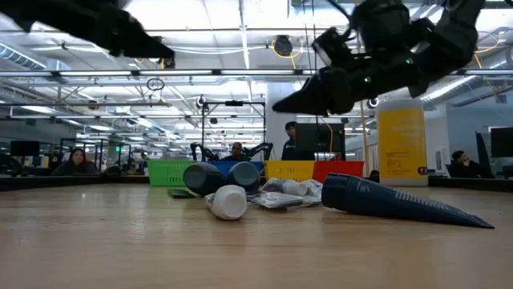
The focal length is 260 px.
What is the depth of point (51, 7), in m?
0.360
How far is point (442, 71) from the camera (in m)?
0.357
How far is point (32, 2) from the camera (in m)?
0.355
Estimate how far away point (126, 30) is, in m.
0.379
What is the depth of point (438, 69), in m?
0.357
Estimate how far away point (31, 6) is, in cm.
35.8
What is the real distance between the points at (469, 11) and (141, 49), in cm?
48.1
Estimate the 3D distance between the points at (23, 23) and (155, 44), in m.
0.173
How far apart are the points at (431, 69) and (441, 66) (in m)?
0.014
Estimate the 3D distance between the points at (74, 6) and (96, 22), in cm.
8.5
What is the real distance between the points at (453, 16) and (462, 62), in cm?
7.4
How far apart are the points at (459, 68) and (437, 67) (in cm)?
2.7
